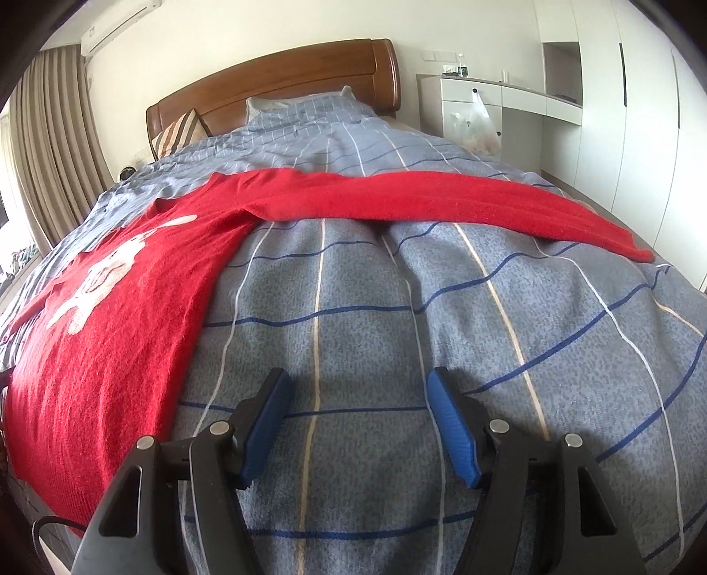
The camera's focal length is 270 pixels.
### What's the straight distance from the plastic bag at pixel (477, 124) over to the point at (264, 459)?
I get 168.7 cm.

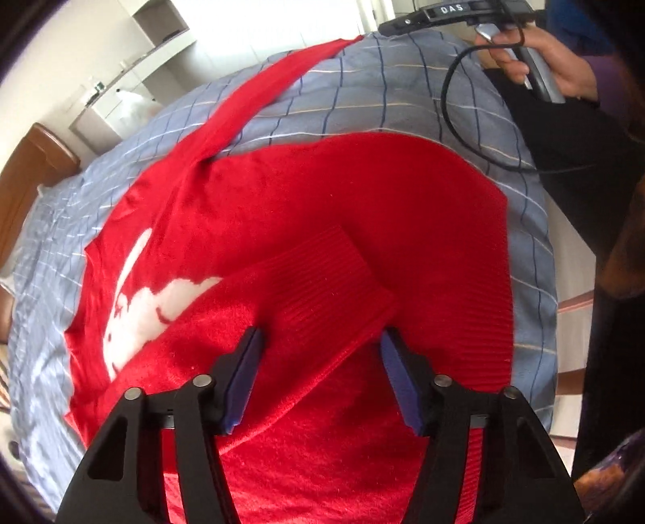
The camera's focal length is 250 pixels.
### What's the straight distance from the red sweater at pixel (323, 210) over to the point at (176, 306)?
I get 12.3 cm.

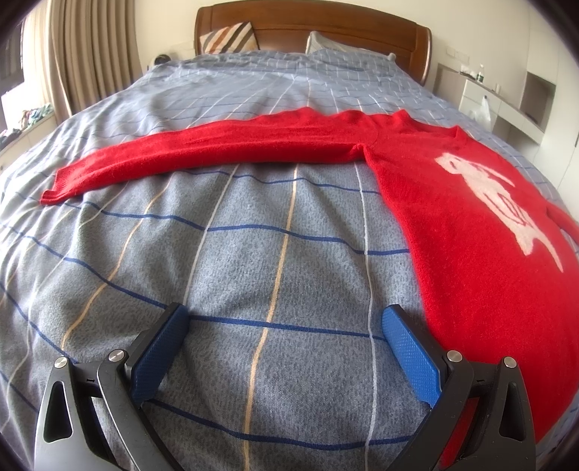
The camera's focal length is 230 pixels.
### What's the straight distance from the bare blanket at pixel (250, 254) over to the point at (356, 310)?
I get 5.6 cm.

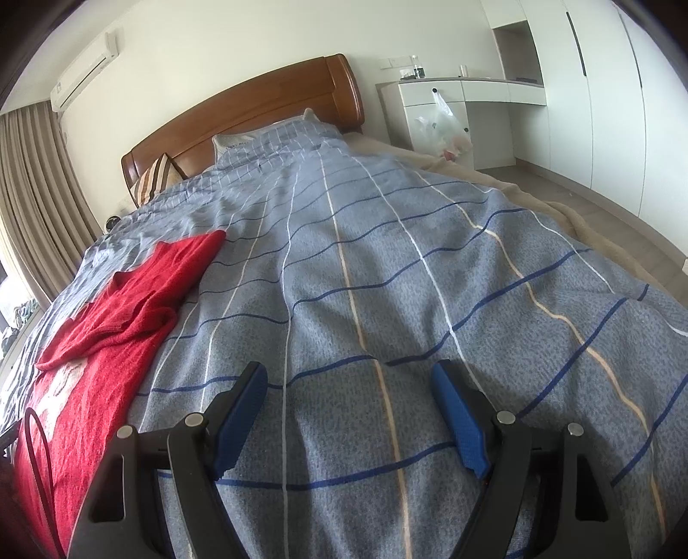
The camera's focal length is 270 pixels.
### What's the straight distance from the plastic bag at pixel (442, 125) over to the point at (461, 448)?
I get 156.9 cm.

